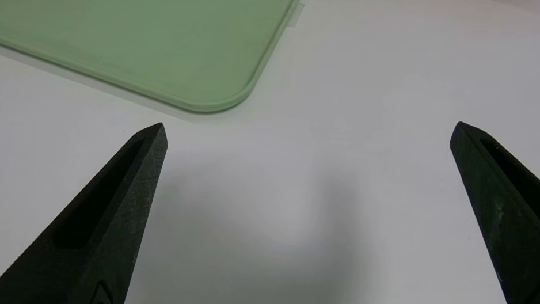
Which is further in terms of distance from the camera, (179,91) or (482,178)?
(179,91)

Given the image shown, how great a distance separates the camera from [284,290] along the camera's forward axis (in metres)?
0.191

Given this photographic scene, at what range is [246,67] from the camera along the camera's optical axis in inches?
10.41

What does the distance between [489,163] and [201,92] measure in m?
0.190

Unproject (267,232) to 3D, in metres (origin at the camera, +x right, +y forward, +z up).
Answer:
(-0.001, 0.206, -0.044)

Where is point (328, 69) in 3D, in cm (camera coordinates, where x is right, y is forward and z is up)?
(4.3, 27.2, 6.0)

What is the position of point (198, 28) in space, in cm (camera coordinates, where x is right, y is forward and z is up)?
(-5.3, 28.0, 9.3)

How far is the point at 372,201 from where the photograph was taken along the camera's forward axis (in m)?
0.220

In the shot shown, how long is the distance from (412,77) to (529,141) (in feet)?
0.296

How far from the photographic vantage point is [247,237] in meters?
0.204

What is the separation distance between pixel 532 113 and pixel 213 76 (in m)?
0.230

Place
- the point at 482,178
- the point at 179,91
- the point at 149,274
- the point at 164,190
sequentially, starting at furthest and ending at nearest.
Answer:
the point at 179,91 > the point at 164,190 > the point at 149,274 > the point at 482,178

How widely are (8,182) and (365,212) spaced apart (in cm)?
20.3

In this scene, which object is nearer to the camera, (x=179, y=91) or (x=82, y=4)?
(x=179, y=91)

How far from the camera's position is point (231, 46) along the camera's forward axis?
0.898 ft

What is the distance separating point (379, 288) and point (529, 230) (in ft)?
0.426

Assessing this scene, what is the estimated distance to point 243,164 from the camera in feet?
0.745

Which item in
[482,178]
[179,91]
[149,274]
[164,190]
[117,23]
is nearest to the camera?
[482,178]

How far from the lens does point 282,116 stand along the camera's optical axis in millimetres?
248

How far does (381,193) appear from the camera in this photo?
0.224 meters

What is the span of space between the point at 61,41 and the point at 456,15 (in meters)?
0.314

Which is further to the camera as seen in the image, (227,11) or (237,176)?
(227,11)

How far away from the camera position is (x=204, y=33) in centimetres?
27.8
